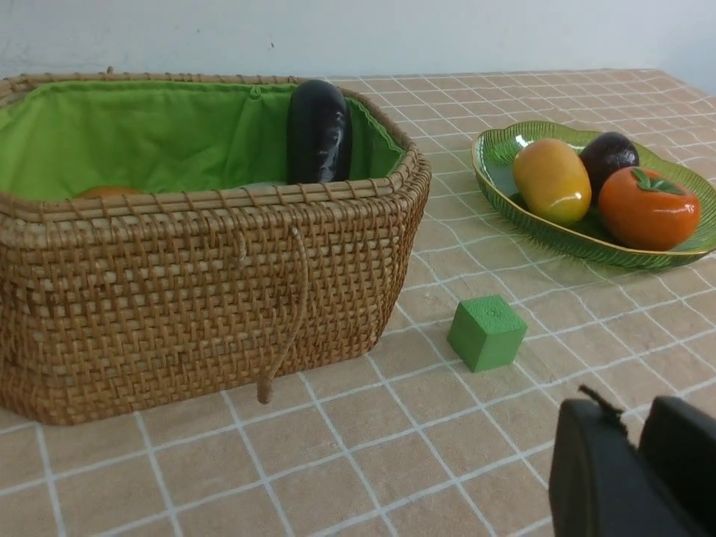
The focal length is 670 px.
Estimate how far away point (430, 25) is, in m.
0.88
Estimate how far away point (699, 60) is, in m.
1.19
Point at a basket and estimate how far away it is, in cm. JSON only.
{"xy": [180, 283], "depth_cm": 33.1}
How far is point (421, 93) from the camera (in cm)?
87.0
